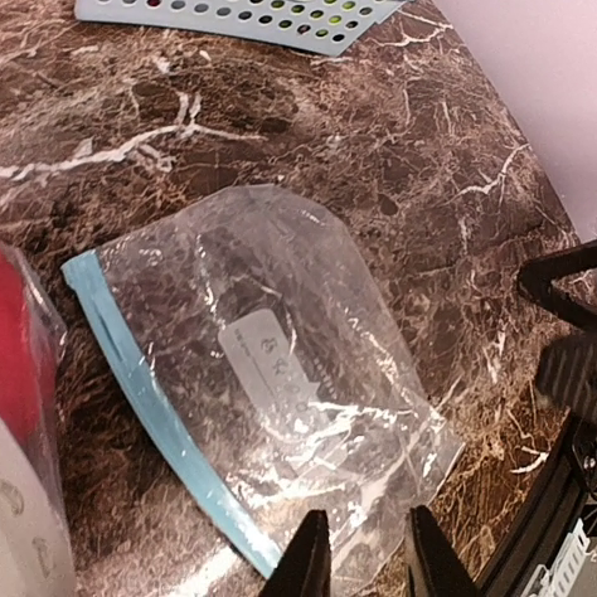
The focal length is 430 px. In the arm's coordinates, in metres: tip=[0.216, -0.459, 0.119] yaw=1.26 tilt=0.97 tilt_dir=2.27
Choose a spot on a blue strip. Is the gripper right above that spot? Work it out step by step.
Blue strip: at (160, 420)
Where the gripper would land: (227, 491)
Error right in the image ~ -0.031 m
Error up in the image ~ 0.028 m
Image right, in the arm's axes = (cos(yaw), sin(yaw)) = (cos(1.26), sin(1.26)) = (0.306, 0.952)
Image up, in the arm's axes = (-sin(yaw), cos(yaw)) = (-0.952, 0.306)
Move = error right * image right + error up * image up = -0.031 * (0.306, 0.952) + 0.028 * (-0.952, 0.306) = (-0.036, -0.021) m
Goal = tip + move = (0.216, -0.459) + (-0.036, -0.021) = (0.180, -0.480) m
Distance to move = sqrt((-0.036)**2 + (-0.021)**2) = 0.042 m
Lined up (within 0.02 m)? 0.042 >= 0.02, so no
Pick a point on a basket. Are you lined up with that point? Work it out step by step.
Basket: at (320, 23)
Where the gripper would land: (227, 491)
Error right in the image ~ 0.018 m
Error up in the image ~ 0.274 m
Image right, in the arm's axes = (cos(yaw), sin(yaw)) = (cos(1.26), sin(1.26)) = (0.306, 0.952)
Image up, in the arm's axes = (-sin(yaw), cos(yaw)) = (-0.952, 0.306)
Move = error right * image right + error up * image up = 0.018 * (0.306, 0.952) + 0.274 * (-0.952, 0.306) = (-0.255, 0.101) m
Goal = tip + move = (0.216, -0.459) + (-0.255, 0.101) = (-0.039, -0.358) m
Distance to move = sqrt((-0.255)**2 + 0.101**2) = 0.274 m
Lined up (within 0.02 m)? 0.274 >= 0.02, so no
